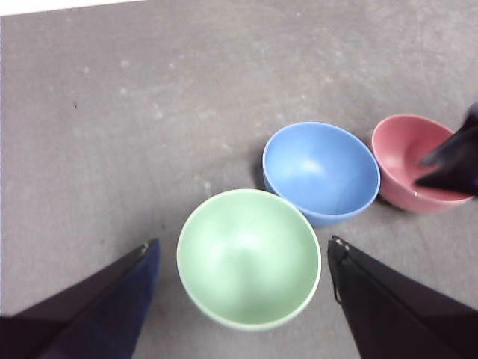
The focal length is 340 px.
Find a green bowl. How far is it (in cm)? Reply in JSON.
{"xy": [249, 250], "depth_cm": 41.7}
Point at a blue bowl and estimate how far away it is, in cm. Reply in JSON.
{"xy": [317, 166], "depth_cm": 49.2}
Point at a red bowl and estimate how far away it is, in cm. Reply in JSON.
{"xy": [402, 137], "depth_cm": 51.6}
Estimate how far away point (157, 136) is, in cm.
52.4
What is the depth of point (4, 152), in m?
0.482
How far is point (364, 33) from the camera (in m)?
0.740
